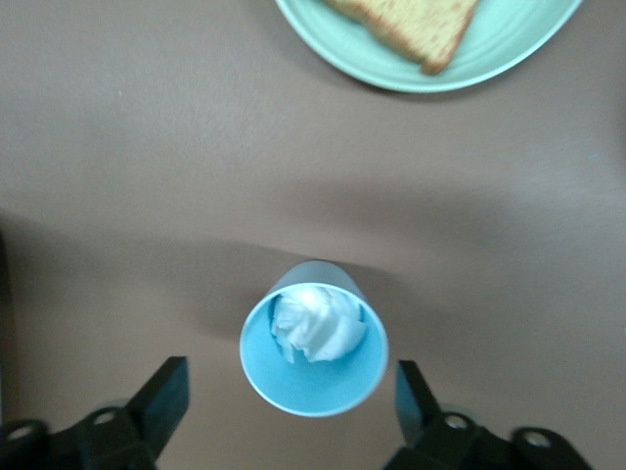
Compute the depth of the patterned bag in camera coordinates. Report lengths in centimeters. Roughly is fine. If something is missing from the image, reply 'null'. null
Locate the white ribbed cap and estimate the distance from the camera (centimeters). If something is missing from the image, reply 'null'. null
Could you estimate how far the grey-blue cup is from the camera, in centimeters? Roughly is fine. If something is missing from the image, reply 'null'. 23
